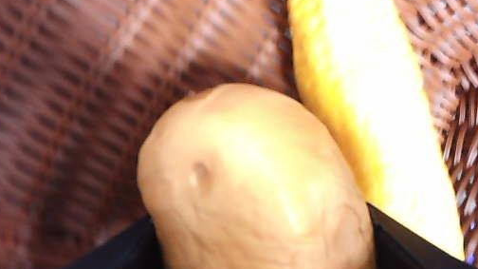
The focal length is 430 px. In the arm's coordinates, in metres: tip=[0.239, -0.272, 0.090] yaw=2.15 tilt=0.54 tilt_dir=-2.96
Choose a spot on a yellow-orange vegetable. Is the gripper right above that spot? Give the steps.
Yellow-orange vegetable: at (373, 92)
Going straight down, the gripper lands at: (265, 218)
Offset right in the picture ≈ 0.036 m
Offset up in the picture ≈ 0.040 m
Picture right, in the arm's axes = (cos(yaw), sin(yaw)) = (cos(2.15), sin(2.15)) = (-0.547, 0.837)
Picture up, in the arm's axes = (-sin(yaw), cos(yaw)) = (-0.837, -0.547)
Move = offset right × picture right + offset up × picture up = 0.036 × (-0.547, 0.837) + 0.040 × (-0.837, -0.547) = (-0.053, 0.008) m
Target = tip + move = (0.239, -0.272) + (-0.053, 0.008) = (0.186, -0.264) m
Length of the move = √((-0.053)² + 0.008²) = 0.054 m
Lined up (within 0.02 m)? 0.054 ≥ 0.02, so no
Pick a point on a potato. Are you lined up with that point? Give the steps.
Potato: at (264, 217)
Going straight down, the gripper lands at: (265, 218)
Offset right in the picture ≈ -0.010 m
Offset up in the picture ≈ 0.003 m
Picture right, in the arm's axes = (cos(yaw), sin(yaw)) = (cos(2.15), sin(2.15)) = (-0.547, 0.837)
Picture up, in the arm's axes = (-sin(yaw), cos(yaw)) = (-0.837, -0.547)
Move = offset right × picture right + offset up × picture up = -0.010 × (-0.547, 0.837) + 0.003 × (-0.837, -0.547) = (0.003, -0.010) m
Target = tip + move = (0.239, -0.272) + (0.003, -0.010) = (0.242, -0.282) m
Length of the move = √(0.003² + (-0.010)²) = 0.010 m
Lined up (within 0.02 m)? 0.010 < 0.02, so yes
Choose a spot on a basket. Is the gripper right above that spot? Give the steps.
Basket: at (80, 45)
Going straight down, the gripper lands at: (265, 218)
Offset right in the picture ≈ -0.060 m
Offset up in the picture ≈ 0.058 m
Picture right, in the arm's axes = (cos(yaw), sin(yaw)) = (cos(2.15), sin(2.15)) = (-0.547, 0.837)
Picture up, in the arm's axes = (-sin(yaw), cos(yaw)) = (-0.837, -0.547)
Move = offset right × picture right + offset up × picture up = -0.060 × (-0.547, 0.837) + 0.058 × (-0.837, -0.547) = (-0.016, -0.082) m
Target = tip + move = (0.239, -0.272) + (-0.016, -0.082) = (0.223, -0.354) m
Length of the move = √((-0.016)² + (-0.082)²) = 0.084 m
Lined up (within 0.02 m)? 0.084 ≥ 0.02, so no
